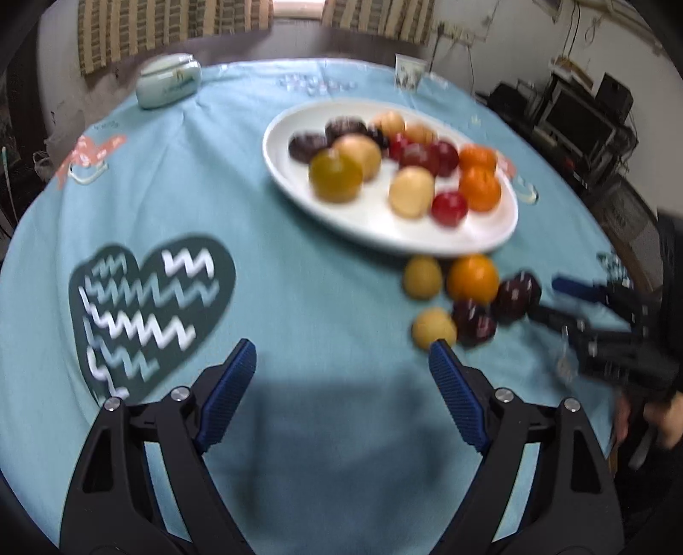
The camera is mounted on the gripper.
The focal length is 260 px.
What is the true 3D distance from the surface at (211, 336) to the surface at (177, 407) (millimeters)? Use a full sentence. The straight-line distance between the surface at (211, 336) and the surface at (177, 407) is 77 millimeters.
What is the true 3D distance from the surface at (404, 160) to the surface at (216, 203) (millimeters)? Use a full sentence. The straight-line distance between the surface at (404, 160) and the surface at (216, 203) is 171 millimeters.
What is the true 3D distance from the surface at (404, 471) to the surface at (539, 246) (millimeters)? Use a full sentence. The straight-line distance between the surface at (404, 471) and the surface at (539, 246) is 264 millimeters.
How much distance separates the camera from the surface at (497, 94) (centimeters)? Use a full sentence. The range from the camera to the surface at (497, 94) is 91.3 centimeters.
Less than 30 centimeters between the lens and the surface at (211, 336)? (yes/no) Yes
